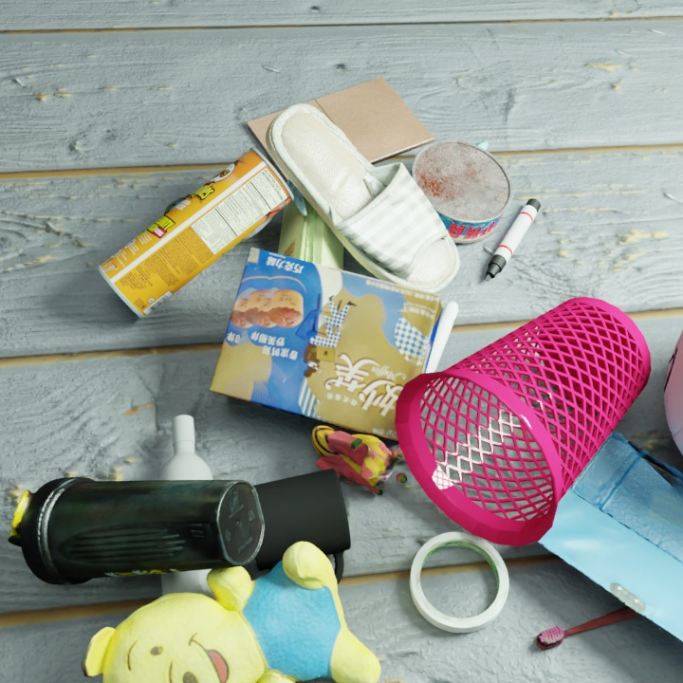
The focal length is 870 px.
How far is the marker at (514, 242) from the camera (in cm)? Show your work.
Edges: (536, 199), (486, 280)
True span across the view: about 11.8 cm
Span in the image = sqrt((536 - 486)^2 + (280 - 199)^2) = 95 px
Distance = focal length * true span / span in the image = 870 * 11.8 / 95 = 108.1 cm
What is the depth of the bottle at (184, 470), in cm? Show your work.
Edges: (186, 414), (186, 592)
True span across the view: about 17.0 cm
Span in the image = 592 - 414 = 178 px
Distance = focal length * true span / span in the image = 870 * 17.0 / 178 = 83.1 cm
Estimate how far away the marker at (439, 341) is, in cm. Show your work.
Edges: (453, 301), (428, 373)
True span across the view: about 8.6 cm
Span in the image = sqrt((453 - 428)^2 + (373 - 301)^2) = 76 px
Distance = focal length * true span / span in the image = 870 * 8.6 / 76 = 98.4 cm
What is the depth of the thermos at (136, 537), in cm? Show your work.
Edges: (10, 531), (264, 531)
True span across the view: about 21.9 cm
Span in the image = 264 - 10 = 254 px
Distance = focal length * true span / span in the image = 870 * 21.9 / 254 = 75.0 cm
